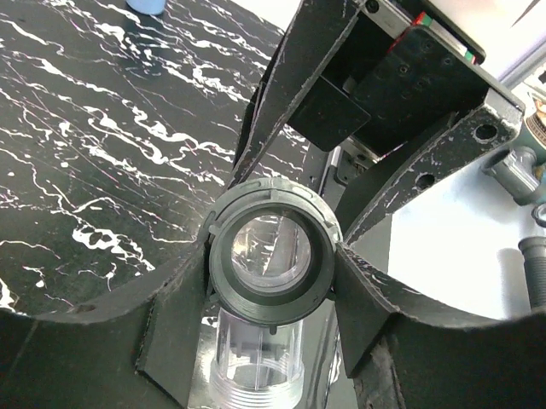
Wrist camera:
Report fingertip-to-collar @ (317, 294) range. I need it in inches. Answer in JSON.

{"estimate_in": 1.1}

